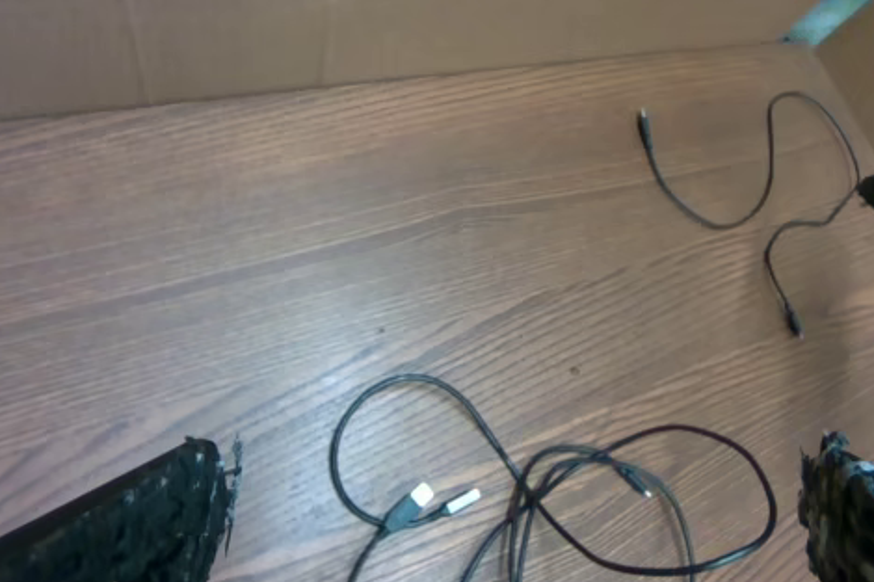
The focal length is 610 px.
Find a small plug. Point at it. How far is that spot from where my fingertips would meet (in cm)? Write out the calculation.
Where the fingertips would meet: at (519, 475), depth ≈ 9.5 cm
Small plug: at (404, 512), depth ≈ 45.6 cm
Ahead = object depth − fingertip depth = 45.6 − 9.5 = 36.1 cm
Right of the fingertips ≈ -9.0 cm
Down from the fingertips ≈ 15.6 cm
Distance = √(ahead² + right² + down²) = √(36.1² + (-9.0)² + 15.6²) = 40.3 cm
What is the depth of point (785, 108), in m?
0.832
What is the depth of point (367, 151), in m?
0.566
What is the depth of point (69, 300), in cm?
43.2
